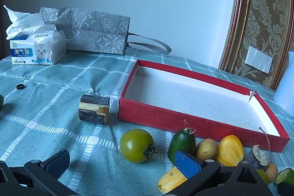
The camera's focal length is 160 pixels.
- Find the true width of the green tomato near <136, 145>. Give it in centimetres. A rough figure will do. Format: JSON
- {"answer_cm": 3}
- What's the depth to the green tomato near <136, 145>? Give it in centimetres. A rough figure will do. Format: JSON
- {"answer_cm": 15}
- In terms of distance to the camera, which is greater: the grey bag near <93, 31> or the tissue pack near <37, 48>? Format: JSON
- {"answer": "grey bag"}
